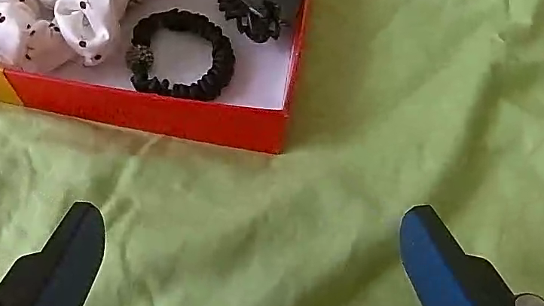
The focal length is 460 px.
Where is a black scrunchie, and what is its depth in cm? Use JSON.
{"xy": [140, 56], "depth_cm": 21.7}
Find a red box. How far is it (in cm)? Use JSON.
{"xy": [253, 128], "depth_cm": 18.5}
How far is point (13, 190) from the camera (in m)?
0.175
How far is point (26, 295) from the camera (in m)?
0.071
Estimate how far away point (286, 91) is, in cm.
18.6
